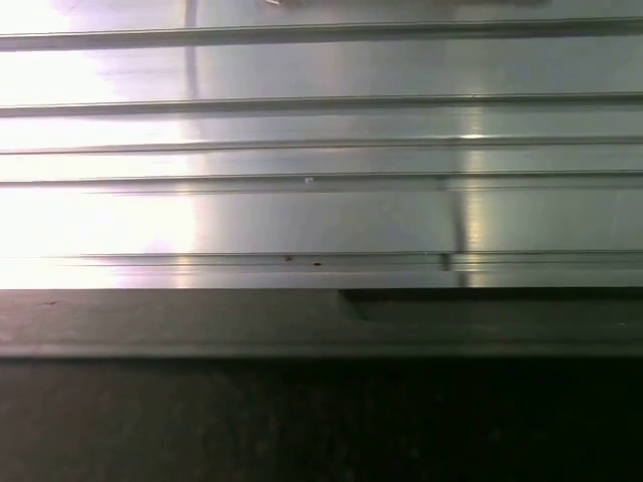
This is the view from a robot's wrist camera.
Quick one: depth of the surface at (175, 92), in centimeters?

18.8

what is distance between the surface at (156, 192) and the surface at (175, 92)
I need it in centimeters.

5.1

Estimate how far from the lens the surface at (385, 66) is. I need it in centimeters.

18.4

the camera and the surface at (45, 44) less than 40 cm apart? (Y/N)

Y

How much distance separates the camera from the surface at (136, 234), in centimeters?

20.8

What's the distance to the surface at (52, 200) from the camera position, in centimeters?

20.4

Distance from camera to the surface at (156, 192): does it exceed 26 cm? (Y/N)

N

